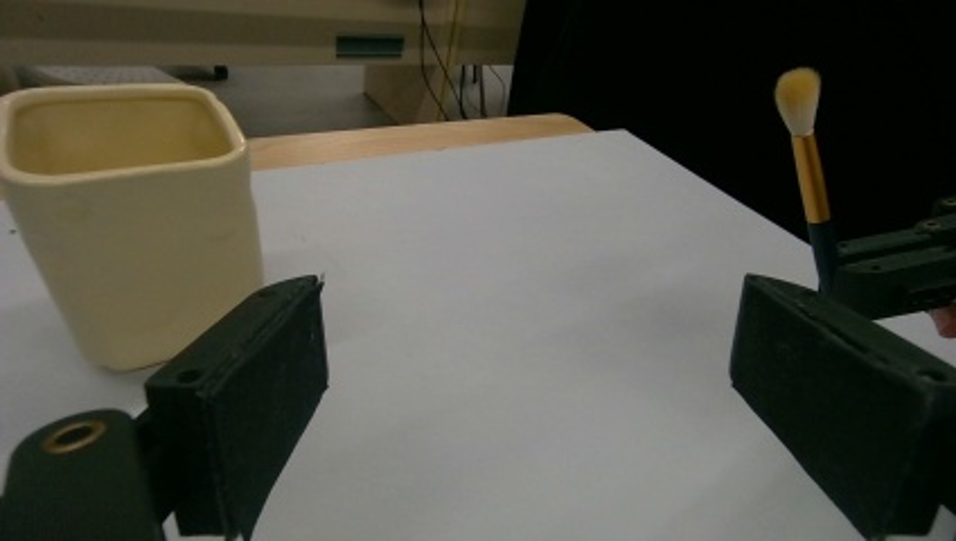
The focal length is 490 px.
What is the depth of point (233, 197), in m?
0.206
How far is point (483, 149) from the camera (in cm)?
50.3
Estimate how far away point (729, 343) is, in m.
0.339
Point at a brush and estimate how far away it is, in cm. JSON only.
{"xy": [799, 84], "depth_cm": 15.6}
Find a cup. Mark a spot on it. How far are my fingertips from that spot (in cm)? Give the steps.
Where the fingertips would meet: pixel (520, 303), depth ≈ 11.4 cm
Cup: pixel (125, 154), depth ≈ 23.7 cm
Forward = object depth - fingertip depth = 23.7 - 11.4 = 12.3 cm
Right of the fingertips ≈ -18.2 cm
Down from the fingertips ≈ -6.5 cm
Total distance = sqrt(forward^2 + right^2 + down^2) = sqrt(12.3^2 + (-18.2)^2 + (-6.5)^2) = 22.9 cm
